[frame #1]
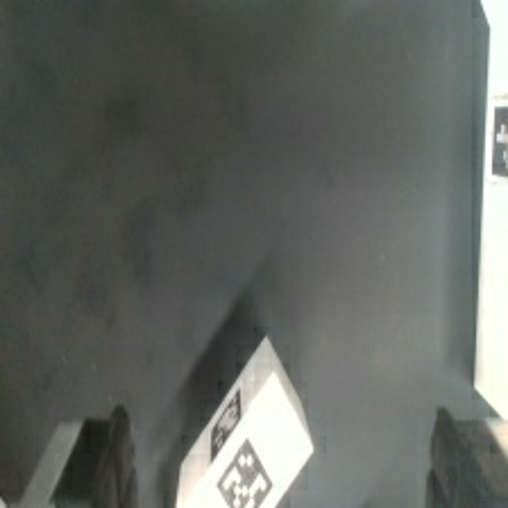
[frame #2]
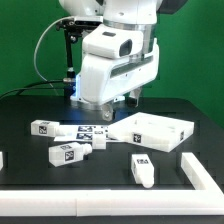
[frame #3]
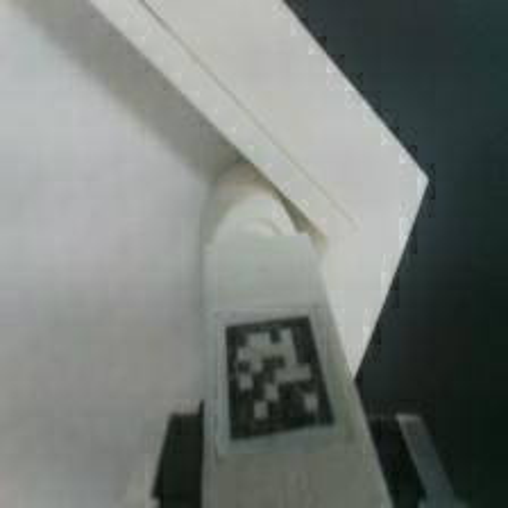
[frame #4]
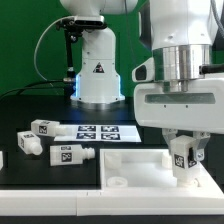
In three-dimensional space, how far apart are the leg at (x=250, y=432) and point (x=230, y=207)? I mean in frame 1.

0.063 m

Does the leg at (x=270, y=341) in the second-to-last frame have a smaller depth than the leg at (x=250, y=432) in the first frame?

yes

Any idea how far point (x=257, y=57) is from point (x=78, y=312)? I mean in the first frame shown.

0.115 m

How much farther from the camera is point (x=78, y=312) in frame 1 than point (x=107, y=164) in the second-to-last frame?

0.053 m

